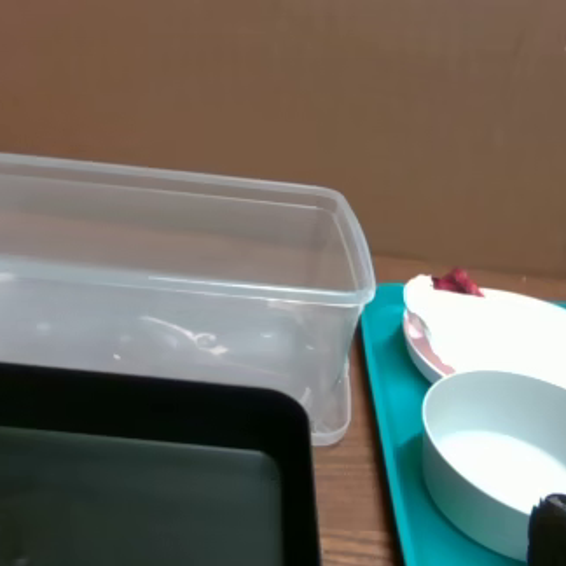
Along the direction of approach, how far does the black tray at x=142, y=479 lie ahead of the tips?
16.9 centimeters
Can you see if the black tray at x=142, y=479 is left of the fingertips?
yes
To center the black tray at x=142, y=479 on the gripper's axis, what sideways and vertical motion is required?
6.6 centimeters to the left / 14.5 centimeters down
